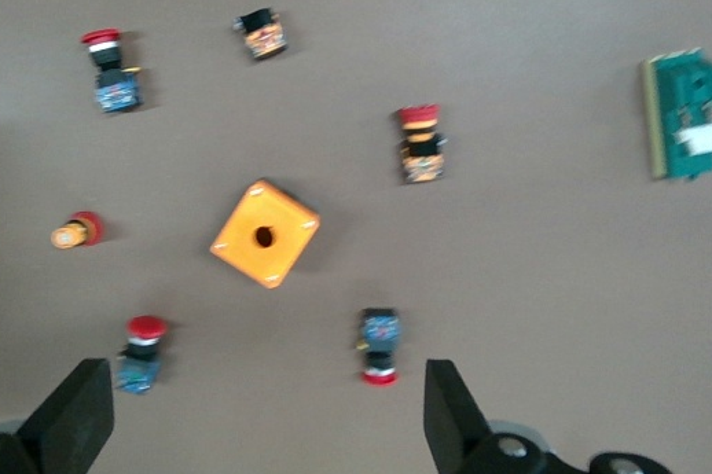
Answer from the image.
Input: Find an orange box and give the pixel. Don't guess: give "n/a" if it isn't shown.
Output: <265, 234>
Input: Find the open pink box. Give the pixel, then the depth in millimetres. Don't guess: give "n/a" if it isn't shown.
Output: n/a
